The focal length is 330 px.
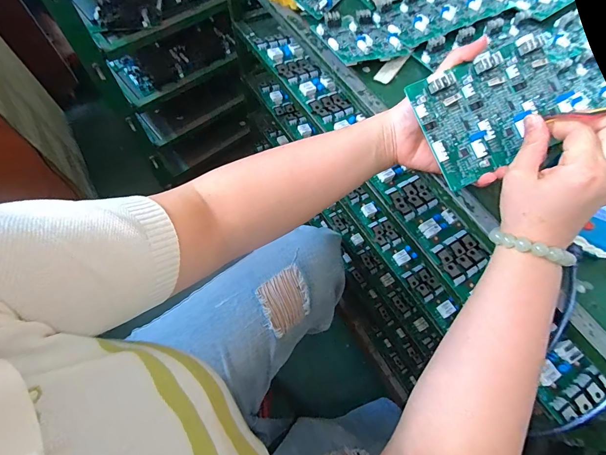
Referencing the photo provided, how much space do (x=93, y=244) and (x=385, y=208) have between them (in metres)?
0.37

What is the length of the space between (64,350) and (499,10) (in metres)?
0.64

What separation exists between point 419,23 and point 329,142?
0.876ft

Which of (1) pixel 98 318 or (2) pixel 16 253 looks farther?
(1) pixel 98 318

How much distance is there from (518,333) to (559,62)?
1.244 feet

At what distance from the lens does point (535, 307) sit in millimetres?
264

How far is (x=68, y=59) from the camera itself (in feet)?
4.26

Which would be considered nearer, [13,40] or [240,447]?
[240,447]

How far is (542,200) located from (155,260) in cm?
31.0

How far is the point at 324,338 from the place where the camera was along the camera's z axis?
1.08m

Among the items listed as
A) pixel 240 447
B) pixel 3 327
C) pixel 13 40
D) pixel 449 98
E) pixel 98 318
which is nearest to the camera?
pixel 3 327

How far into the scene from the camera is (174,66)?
2.698ft

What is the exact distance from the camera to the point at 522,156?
284 mm

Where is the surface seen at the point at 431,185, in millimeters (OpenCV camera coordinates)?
(142, -46, 365)

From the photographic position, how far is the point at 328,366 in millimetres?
1054

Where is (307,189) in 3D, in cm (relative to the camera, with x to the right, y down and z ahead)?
(0.5, -3.7, 32.4)

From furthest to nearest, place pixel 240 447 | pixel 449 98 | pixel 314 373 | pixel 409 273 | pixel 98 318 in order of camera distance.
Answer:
1. pixel 314 373
2. pixel 409 273
3. pixel 449 98
4. pixel 240 447
5. pixel 98 318

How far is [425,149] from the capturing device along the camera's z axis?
13.45 inches

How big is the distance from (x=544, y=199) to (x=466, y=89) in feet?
0.40

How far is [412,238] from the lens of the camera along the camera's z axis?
0.46 m

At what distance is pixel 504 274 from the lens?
0.926 feet

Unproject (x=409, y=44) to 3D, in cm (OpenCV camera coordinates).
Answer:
(14.2, -24.5, 44.4)

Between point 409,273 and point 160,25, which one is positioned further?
point 160,25
